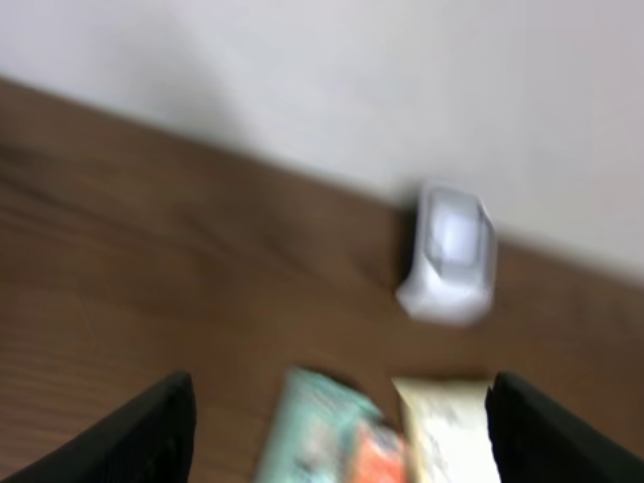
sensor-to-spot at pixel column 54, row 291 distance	38 centimeters
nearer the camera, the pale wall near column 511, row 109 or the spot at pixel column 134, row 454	the spot at pixel column 134, row 454
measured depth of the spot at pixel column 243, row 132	50 centimeters
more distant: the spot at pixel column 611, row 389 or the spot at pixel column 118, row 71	the spot at pixel column 611, row 389
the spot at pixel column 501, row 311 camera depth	55 centimeters
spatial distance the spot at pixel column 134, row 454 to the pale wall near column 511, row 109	46 centimeters
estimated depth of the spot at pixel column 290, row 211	50 centimeters
